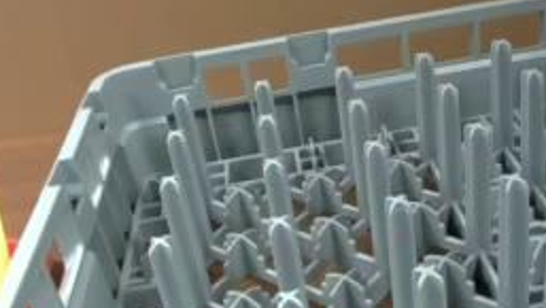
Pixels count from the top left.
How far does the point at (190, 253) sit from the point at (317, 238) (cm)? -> 7.4 cm
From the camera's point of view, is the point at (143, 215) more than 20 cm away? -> yes
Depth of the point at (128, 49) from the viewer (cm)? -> Somewhere near 62.8 cm.
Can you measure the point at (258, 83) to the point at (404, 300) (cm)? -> Just about 21.2 cm.
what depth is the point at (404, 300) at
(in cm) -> I'd say 32.3 cm.
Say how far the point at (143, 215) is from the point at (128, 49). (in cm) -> About 21.1 cm apart.
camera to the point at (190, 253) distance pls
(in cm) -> Close to 37.1 cm.
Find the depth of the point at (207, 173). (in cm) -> About 47.7 cm from the camera.
